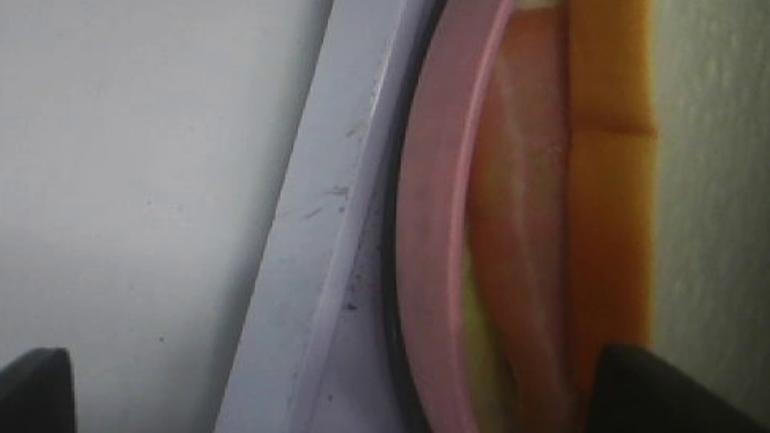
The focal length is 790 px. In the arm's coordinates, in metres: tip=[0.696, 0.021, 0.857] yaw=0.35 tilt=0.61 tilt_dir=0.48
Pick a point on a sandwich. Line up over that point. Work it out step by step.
Sandwich: at (729, 167)
Spot straight below the gripper: (82, 215)
Gap right in the picture: about 0.132 m
Gap up in the picture: about 0.017 m
Picture right, in the arm's axes = (cos(yaw), sin(yaw)) = (cos(0.35), sin(0.35)) = (0.939, 0.343)
Picture up, in the arm's axes = (-sin(yaw), cos(yaw)) = (-0.343, 0.939)
Move = gap right * picture right + gap up * picture up = 0.132 * (0.939, 0.343) + 0.017 * (-0.343, 0.939) = (0.118, 0.061) m
New position = tip + move = (0.696, 0.021) + (0.118, 0.061) = (0.814, 0.082) m
Length of the move = sqrt(0.118^2 + 0.061^2) = 0.133 m
Lined up before the move (within 0.02 m)? 0.133 >= 0.02, so no
